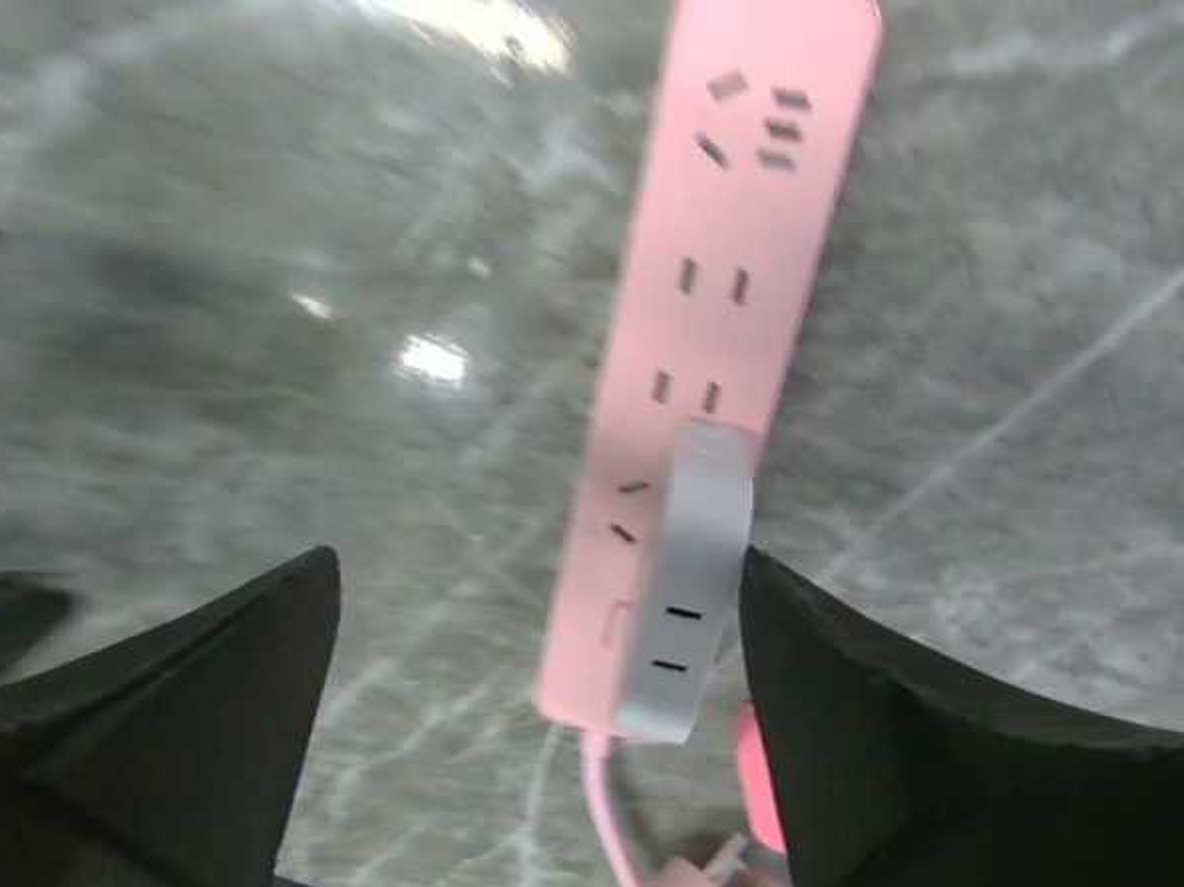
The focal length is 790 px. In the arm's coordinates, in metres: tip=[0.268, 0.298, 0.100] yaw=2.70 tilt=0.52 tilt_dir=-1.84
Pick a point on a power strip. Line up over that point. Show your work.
Power strip: at (767, 78)
Where the gripper would land: (576, 429)
Gap right in the image ≈ 0.044 m
Gap up in the image ≈ 0.092 m
Image right, in the arm's axes = (cos(yaw), sin(yaw)) = (cos(2.70), sin(2.70)) = (-0.904, 0.427)
Image up, in the arm's axes = (-sin(yaw), cos(yaw)) = (-0.427, -0.904)
Move = gap right * image right + gap up * image up = 0.044 * (-0.904, 0.427) + 0.092 * (-0.427, -0.904) = (-0.079, -0.064) m
Target = tip + move = (0.268, 0.298) + (-0.079, -0.064) = (0.189, 0.234) m
Length of the move = sqrt((-0.079)^2 + (-0.064)^2) = 0.102 m
Lined up to begin with (within 0.02 m)? 0.102 >= 0.02, so no
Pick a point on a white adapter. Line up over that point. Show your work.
White adapter: at (691, 575)
Where the gripper would land: (576, 429)
Gap right in the image ≈ 0.030 m
Gap up in the image ≈ -0.006 m
Image right, in the arm's axes = (cos(yaw), sin(yaw)) = (cos(2.70), sin(2.70)) = (-0.904, 0.427)
Image up, in the arm's axes = (-sin(yaw), cos(yaw)) = (-0.427, -0.904)
Move = gap right * image right + gap up * image up = 0.030 * (-0.904, 0.427) + (-0.006) * (-0.427, -0.904) = (-0.025, 0.018) m
Target = tip + move = (0.268, 0.298) + (-0.025, 0.018) = (0.243, 0.316) m
Length of the move = sqrt((-0.025)^2 + 0.018^2) = 0.031 m
Lined up to begin with (within 0.02 m)? 0.031 >= 0.02, so no
